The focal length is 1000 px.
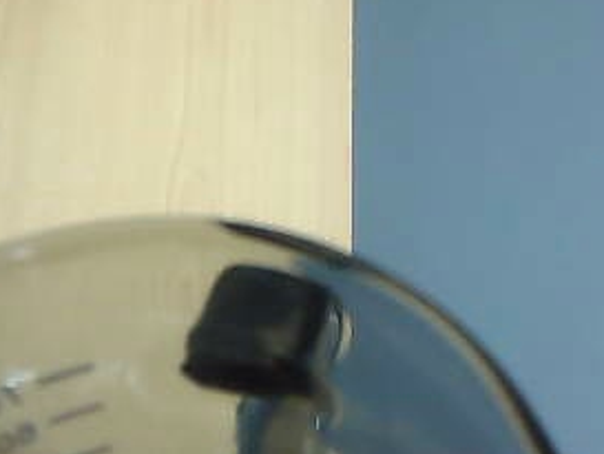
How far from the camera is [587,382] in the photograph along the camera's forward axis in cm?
62.3

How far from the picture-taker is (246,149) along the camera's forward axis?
0.593m

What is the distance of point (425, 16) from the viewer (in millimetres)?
725

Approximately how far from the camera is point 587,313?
63.1 cm

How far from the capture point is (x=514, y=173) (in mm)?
670

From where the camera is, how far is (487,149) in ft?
2.237

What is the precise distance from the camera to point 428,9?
2.380 ft
